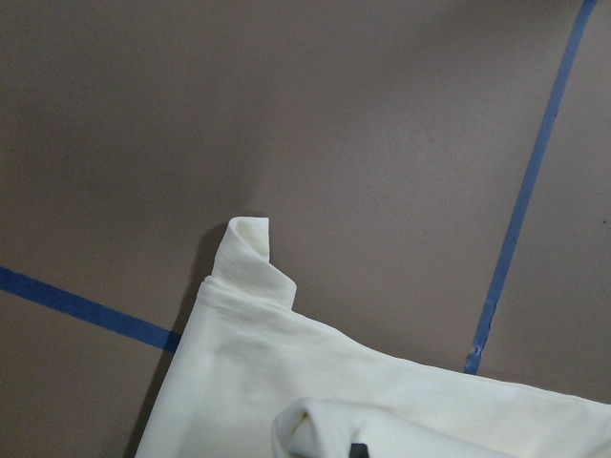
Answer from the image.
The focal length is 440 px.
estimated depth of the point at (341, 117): 26.8 centimeters
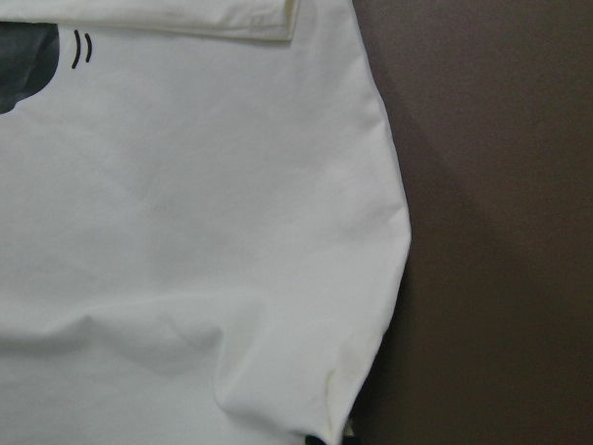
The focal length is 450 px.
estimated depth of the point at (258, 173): 24.2 centimeters
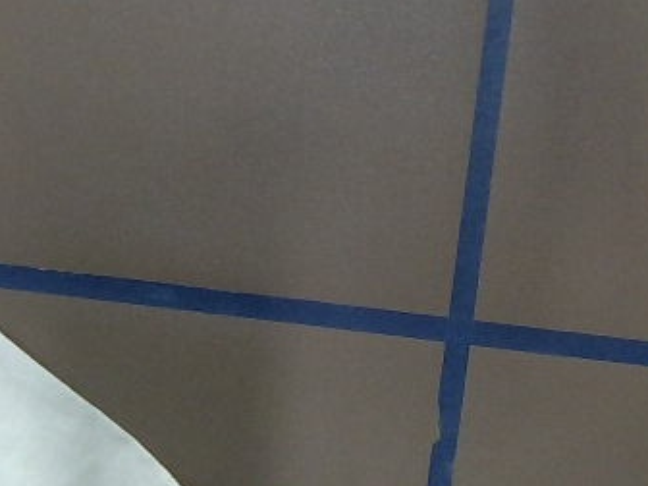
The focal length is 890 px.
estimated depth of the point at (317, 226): 35.9 centimeters
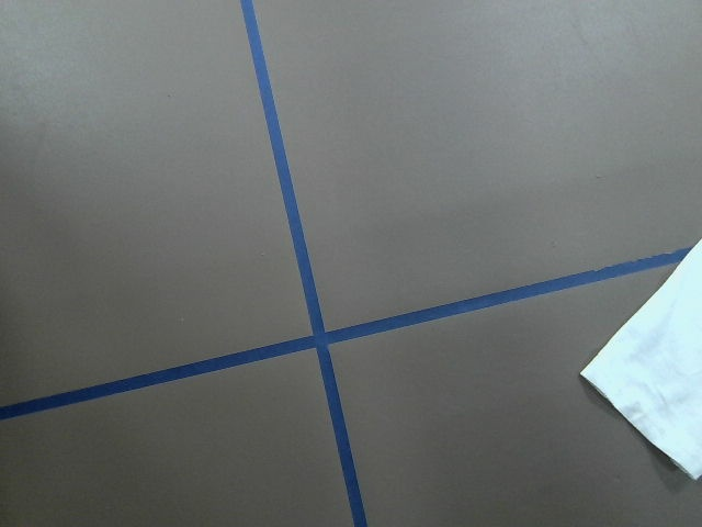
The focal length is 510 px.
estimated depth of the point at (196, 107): 43.5 centimeters
